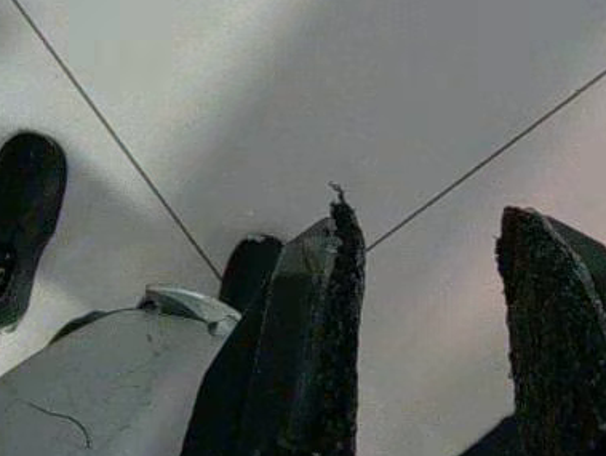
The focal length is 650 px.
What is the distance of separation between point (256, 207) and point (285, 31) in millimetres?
186

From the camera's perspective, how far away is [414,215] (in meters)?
0.672

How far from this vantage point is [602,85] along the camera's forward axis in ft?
2.141

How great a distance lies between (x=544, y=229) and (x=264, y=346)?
0.149 feet

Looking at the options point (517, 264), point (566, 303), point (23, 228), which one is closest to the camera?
point (566, 303)

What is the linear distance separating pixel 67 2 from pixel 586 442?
2.308 ft

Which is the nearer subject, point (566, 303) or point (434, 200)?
point (566, 303)

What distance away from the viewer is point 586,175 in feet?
2.170

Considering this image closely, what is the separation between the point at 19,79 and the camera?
0.675 m

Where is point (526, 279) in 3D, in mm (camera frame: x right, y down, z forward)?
(34, 8, 97)

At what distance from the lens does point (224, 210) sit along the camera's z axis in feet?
2.227

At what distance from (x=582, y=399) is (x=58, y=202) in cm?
66.5

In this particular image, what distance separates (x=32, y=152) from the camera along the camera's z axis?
661 mm

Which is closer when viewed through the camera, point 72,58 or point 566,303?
point 566,303

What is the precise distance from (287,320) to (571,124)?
65.9 centimetres

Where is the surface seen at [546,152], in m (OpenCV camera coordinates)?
(0.261, -0.080, 0.661)

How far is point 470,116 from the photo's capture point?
26.08 inches

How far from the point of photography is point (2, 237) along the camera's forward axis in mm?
643

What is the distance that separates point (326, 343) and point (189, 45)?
0.633 m

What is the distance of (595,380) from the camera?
0.071 meters

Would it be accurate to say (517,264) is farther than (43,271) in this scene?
No

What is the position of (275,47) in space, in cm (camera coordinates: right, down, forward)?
(-2.8, -18.9, 66.3)

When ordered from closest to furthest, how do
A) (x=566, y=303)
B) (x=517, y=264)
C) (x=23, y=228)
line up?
1. (x=566, y=303)
2. (x=517, y=264)
3. (x=23, y=228)
